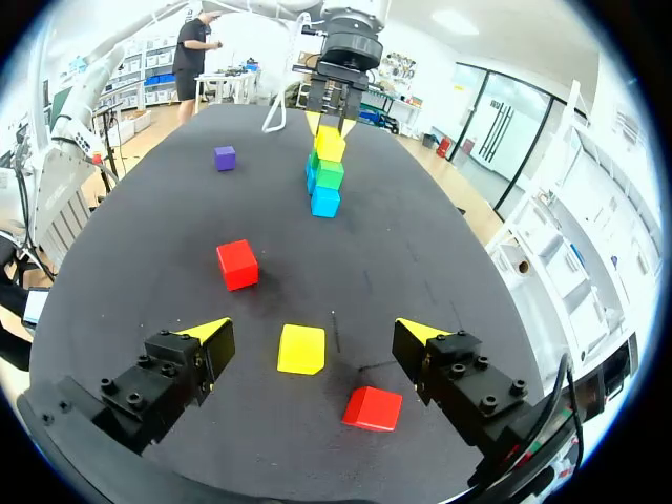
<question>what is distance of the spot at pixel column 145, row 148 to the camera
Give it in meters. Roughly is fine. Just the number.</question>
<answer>1.74</answer>
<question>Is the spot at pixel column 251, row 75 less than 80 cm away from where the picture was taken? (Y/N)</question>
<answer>N</answer>
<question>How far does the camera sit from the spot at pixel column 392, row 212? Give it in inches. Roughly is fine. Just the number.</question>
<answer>13</answer>
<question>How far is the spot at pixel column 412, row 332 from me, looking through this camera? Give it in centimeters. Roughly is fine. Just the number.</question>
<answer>9</answer>
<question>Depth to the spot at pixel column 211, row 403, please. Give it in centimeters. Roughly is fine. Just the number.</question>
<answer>12</answer>
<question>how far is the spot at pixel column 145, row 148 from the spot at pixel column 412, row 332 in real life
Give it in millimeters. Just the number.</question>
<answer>2873</answer>
